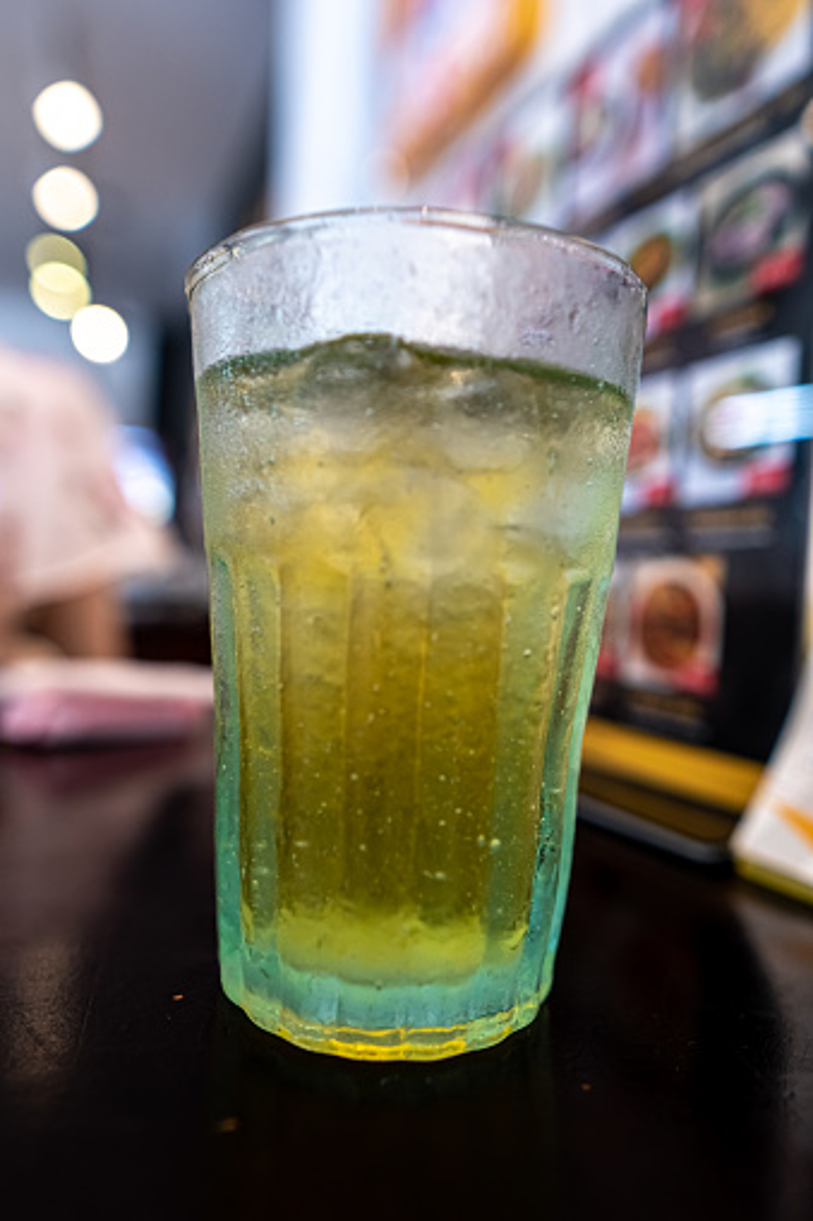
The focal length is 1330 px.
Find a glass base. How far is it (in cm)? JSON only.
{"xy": [382, 1003], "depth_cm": 20.8}
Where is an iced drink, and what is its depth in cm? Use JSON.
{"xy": [399, 680], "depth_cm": 21.3}
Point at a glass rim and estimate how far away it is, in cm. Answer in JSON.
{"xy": [411, 219], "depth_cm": 20.5}
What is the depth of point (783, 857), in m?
0.317
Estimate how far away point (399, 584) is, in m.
0.214
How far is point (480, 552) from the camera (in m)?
0.215
